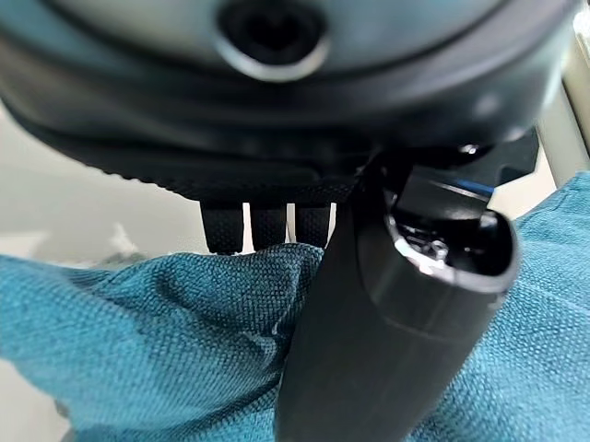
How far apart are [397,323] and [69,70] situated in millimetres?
75

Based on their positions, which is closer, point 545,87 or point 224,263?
point 545,87

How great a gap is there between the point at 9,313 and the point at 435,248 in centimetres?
11.6

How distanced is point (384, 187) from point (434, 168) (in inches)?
0.45

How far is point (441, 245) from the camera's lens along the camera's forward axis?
6.4cm

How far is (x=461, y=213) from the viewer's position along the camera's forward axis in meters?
0.065

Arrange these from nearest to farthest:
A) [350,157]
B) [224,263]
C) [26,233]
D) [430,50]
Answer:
1. [430,50]
2. [350,157]
3. [224,263]
4. [26,233]

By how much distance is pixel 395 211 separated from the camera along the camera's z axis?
65 millimetres

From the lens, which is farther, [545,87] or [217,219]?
[217,219]

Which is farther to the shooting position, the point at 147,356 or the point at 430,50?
the point at 147,356

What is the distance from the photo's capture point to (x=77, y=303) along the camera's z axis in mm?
83

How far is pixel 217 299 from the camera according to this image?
0.270ft

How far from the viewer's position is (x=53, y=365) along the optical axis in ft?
0.274

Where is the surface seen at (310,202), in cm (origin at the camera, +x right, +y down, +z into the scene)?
(0.1, -0.9, 8.7)

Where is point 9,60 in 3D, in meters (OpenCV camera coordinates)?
(-0.045, -0.026, 0.041)

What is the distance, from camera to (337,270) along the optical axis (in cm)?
7.1

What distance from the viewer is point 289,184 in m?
0.073

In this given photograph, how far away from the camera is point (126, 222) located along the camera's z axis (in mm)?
176

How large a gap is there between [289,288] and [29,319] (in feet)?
0.246

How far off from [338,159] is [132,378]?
87mm

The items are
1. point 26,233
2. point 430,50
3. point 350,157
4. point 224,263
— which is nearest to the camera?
point 430,50

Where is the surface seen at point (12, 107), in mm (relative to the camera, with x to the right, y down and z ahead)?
(-54, -23, 50)
